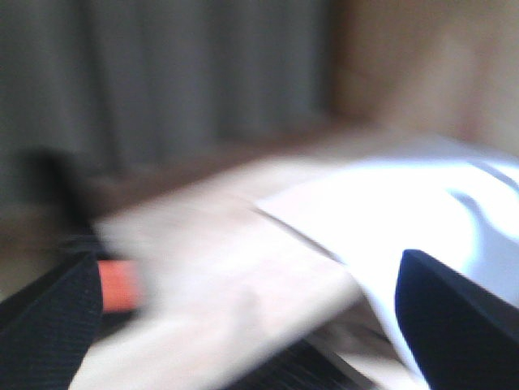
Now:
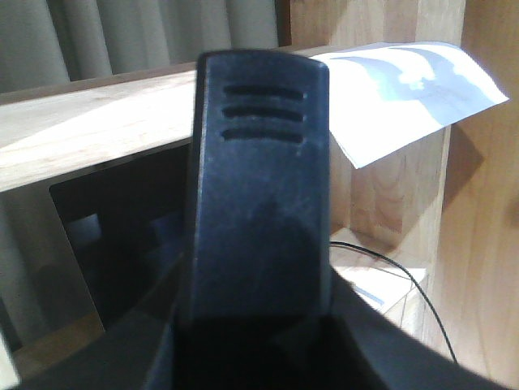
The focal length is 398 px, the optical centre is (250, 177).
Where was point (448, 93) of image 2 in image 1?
out of view
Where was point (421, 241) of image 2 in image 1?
hidden
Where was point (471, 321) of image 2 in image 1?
out of view
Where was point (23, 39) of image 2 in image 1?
[46, 129]
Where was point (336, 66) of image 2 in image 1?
[399, 209]
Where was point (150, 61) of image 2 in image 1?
[181, 130]
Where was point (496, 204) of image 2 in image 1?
out of view
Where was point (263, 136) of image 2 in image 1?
out of view
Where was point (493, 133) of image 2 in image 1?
out of view
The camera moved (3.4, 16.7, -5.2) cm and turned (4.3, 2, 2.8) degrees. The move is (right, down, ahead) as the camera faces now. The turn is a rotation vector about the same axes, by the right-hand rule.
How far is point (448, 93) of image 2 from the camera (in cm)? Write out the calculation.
Same point in image 1: out of view, so can't triangulate
Depth by eye ≈ 43.8 cm
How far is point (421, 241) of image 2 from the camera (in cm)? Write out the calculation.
Same point in image 1: hidden, so can't triangulate
Depth by eye ≈ 66.2 cm
